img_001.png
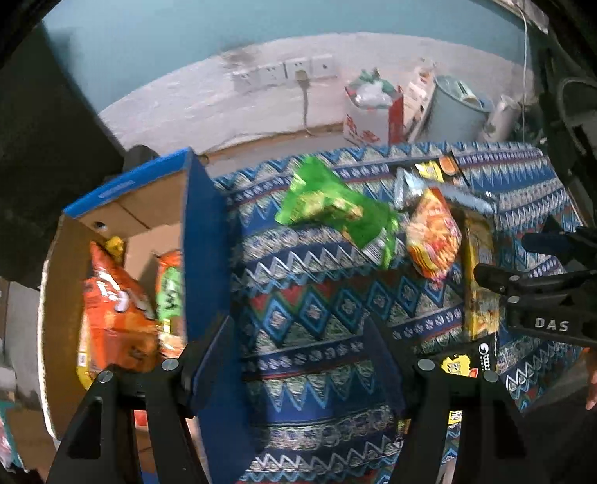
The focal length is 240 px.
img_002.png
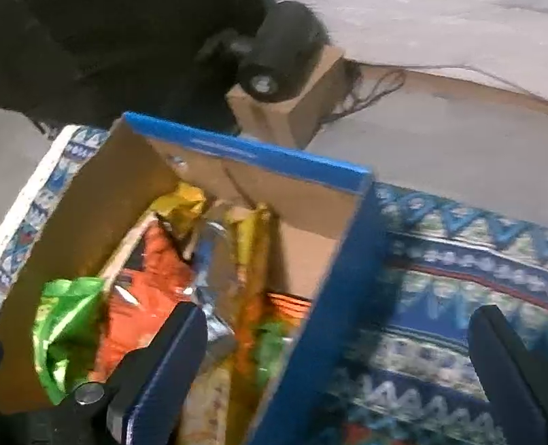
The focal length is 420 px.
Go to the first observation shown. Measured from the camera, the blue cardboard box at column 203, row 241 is 18 cm away.
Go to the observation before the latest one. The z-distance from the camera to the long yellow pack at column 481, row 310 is 18 cm.
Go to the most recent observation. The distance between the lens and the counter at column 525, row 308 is 23 cm.
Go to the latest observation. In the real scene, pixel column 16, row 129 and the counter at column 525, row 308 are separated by 172 cm, point to point.
